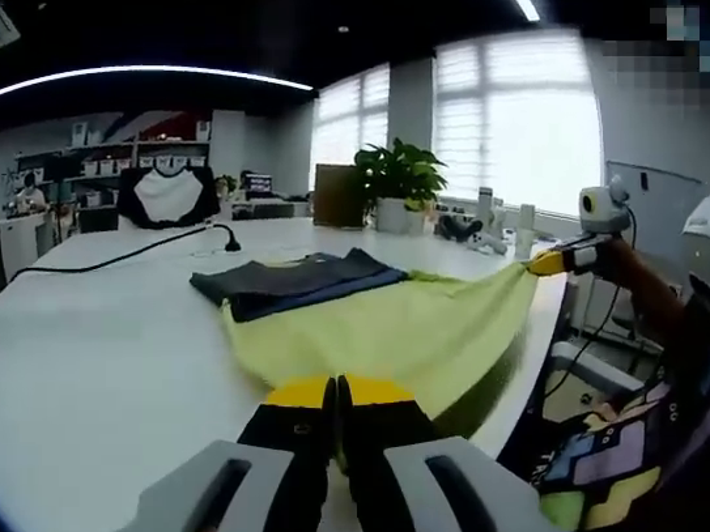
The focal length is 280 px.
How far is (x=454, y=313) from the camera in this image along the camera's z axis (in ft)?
0.886

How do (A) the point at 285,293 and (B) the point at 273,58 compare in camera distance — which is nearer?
(A) the point at 285,293

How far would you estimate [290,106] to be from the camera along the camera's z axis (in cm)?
463.1

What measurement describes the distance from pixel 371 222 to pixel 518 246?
2.224 ft

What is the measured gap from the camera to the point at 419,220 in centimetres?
100.9

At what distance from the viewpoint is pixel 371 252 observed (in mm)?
656

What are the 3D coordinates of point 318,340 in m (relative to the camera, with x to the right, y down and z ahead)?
(-0.032, 0.066, 0.235)

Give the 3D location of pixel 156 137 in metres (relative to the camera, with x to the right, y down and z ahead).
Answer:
(-3.597, -2.299, 3.619)

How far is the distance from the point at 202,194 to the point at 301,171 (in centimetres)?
376.3

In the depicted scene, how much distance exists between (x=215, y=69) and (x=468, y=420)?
417.1 centimetres

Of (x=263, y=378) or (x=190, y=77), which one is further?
(x=190, y=77)

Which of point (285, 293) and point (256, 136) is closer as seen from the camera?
point (285, 293)

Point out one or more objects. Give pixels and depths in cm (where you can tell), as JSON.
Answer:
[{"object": "dark folded garment", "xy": [284, 282], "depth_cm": 37.4}, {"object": "black cable", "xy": [117, 260]}, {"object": "potted plant", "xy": [398, 179], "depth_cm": 100.1}, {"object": "yellow-green garment", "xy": [396, 328], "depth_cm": 25.8}, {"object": "white table", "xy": [83, 362]}]

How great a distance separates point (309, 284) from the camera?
38.0cm

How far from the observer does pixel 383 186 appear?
102.1 cm

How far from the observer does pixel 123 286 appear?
0.996 feet

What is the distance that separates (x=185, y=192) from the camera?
3.273 feet

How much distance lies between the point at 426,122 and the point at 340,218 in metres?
2.142
